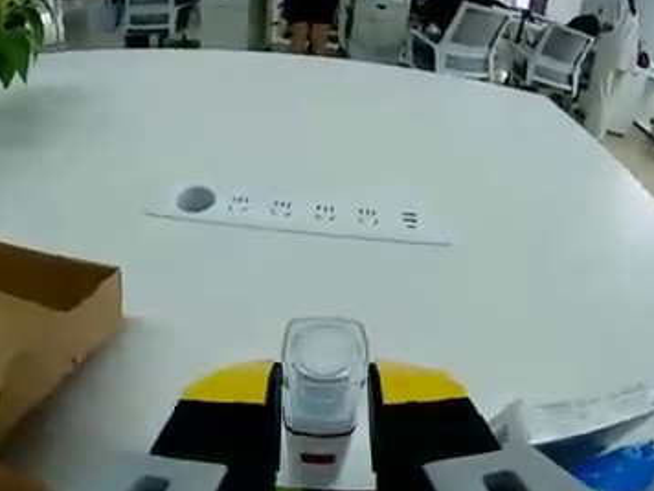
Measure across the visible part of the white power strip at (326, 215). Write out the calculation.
True size ≈ 27.9 cm
Edges: (165, 201), (445, 226)
Size in the image = √((445 - 165)² + (226 - 201)²) = 281 px
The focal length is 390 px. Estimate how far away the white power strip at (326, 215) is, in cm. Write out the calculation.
Depth = focal length · true size / size in the image = 390 · 27.9 / 281 = 38.7 cm
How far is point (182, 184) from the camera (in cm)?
38.8
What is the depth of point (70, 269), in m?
0.23
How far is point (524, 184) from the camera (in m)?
0.46
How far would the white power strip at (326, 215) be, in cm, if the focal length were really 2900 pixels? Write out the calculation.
Depth = focal length · true size / size in the image = 2900 · 27.9 / 281 = 287.9 cm
